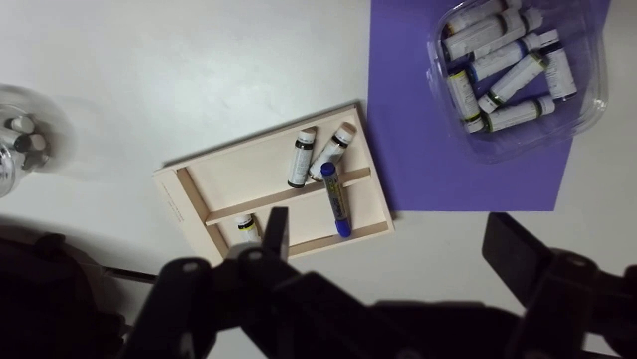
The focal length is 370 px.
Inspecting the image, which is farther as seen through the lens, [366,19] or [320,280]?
[366,19]

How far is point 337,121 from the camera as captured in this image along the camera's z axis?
467 mm

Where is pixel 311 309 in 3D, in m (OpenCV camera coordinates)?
(-0.002, 0.030, 0.085)

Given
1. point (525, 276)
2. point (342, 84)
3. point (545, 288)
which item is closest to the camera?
point (545, 288)

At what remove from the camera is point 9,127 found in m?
0.475

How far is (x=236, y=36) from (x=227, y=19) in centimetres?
2.0

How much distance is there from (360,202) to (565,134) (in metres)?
0.261

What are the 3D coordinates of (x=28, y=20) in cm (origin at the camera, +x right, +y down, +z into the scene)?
(-34.7, -19.2, 43.5)

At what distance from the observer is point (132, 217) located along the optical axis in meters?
0.549

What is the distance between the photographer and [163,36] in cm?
43.6

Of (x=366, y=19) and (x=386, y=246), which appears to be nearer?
(x=366, y=19)

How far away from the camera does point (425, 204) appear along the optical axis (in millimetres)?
513

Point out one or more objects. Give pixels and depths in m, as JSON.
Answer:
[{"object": "tray", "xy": [183, 211], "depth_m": 0.505}]

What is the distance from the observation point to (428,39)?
1.387ft

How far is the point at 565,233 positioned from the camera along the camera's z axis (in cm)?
52.5

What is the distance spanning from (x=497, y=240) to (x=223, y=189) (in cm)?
42.1

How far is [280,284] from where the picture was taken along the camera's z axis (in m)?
0.097

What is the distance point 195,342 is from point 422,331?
5.8 centimetres
